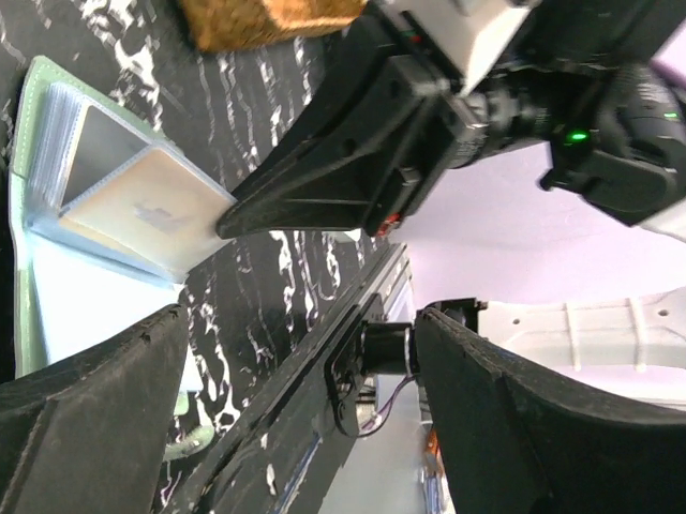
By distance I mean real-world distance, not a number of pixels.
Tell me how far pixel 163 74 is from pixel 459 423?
0.873ft

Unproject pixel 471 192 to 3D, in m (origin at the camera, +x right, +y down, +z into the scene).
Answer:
(0.200, -0.102, 0.748)

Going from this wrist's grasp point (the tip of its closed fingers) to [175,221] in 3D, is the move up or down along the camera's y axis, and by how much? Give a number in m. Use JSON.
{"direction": "up", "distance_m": 0.036}

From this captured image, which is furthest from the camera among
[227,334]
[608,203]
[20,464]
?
[227,334]

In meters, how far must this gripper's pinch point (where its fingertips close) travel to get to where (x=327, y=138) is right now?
0.100

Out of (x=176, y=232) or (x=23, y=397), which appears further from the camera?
(x=176, y=232)

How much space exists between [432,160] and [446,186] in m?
0.548

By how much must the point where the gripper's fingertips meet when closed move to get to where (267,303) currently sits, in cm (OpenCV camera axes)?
(-4.8, 1.9, 22.7)

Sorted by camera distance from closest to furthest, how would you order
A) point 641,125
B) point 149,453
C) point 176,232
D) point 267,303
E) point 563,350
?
point 149,453 → point 176,232 → point 641,125 → point 267,303 → point 563,350

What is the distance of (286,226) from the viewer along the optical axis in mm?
250

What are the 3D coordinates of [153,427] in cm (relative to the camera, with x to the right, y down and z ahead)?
(-4.9, 4.4, 11.5)

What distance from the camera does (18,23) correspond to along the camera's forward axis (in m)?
0.193

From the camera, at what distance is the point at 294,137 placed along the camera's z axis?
0.739ft

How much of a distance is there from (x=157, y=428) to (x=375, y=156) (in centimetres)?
16.0

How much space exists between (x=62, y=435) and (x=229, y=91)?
0.320 metres

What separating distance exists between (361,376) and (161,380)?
0.448 meters

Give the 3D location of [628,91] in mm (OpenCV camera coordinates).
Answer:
(147, -85, 249)

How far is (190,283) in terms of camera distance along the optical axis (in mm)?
287

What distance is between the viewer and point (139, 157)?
0.179 metres

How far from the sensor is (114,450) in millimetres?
91

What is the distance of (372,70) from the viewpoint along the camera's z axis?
0.204 m

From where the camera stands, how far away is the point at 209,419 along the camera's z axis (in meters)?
0.296

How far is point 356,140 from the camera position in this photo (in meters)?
0.208

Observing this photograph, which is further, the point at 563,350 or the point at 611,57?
the point at 563,350

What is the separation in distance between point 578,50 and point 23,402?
0.258 m

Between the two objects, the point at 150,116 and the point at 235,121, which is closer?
the point at 150,116

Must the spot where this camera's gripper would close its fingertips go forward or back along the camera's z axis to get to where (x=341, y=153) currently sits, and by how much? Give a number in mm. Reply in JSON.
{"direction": "forward", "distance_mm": 63}
